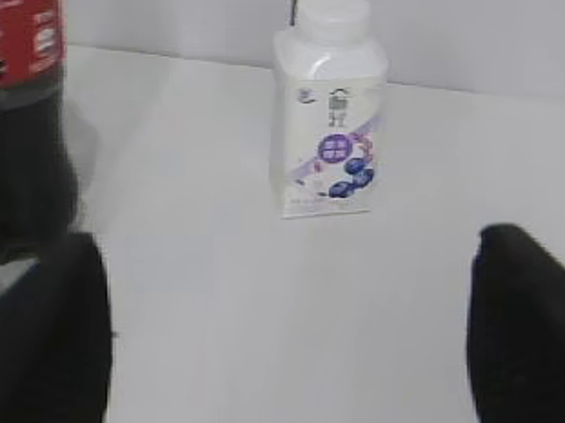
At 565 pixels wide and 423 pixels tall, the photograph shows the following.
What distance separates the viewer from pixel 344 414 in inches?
15.16

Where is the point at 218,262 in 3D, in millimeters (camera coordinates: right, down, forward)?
(-32, 25, 456)

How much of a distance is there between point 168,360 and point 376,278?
11.1 cm

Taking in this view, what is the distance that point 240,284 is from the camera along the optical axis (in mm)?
443

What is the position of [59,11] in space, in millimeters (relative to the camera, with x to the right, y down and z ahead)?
(-101, -90, 399)

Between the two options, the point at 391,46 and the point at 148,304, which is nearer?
the point at 148,304

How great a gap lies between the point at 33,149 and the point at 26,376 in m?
0.350

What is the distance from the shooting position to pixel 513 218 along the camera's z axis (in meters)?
0.494

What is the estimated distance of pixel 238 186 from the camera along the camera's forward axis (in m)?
0.507

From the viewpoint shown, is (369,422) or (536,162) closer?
(369,422)

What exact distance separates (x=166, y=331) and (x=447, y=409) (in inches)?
5.12

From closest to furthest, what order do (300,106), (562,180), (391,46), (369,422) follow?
(369,422) < (300,106) < (562,180) < (391,46)

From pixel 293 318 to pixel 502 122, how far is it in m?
0.226

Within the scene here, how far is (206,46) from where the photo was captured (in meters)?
0.625

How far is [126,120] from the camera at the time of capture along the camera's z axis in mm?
557

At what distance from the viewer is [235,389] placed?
39.5 centimetres

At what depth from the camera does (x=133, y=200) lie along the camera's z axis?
0.495 metres

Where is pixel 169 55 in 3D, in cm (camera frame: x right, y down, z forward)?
(-8.1, -11.2, 63.1)

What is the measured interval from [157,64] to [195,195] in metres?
0.148

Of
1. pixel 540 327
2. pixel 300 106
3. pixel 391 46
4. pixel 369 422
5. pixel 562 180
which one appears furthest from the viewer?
pixel 391 46

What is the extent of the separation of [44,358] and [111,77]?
1.702 ft

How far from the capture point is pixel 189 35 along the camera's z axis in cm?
62.1
